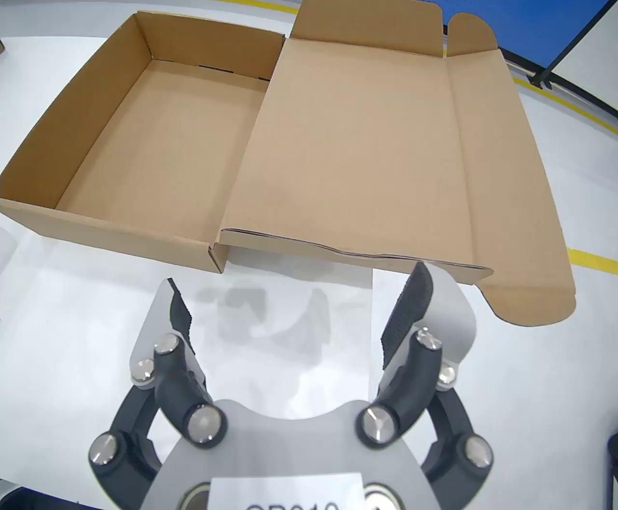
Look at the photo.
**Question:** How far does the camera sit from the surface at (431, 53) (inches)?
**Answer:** The camera is 10.3 inches from the surface at (431, 53).

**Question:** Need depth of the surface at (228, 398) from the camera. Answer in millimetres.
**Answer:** The surface at (228, 398) sits about 204 millimetres away.

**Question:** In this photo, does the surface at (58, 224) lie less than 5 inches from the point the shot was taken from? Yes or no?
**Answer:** no

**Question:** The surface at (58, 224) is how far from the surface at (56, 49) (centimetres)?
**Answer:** About 34.5 centimetres apart.

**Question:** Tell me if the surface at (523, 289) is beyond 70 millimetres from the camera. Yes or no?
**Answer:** yes

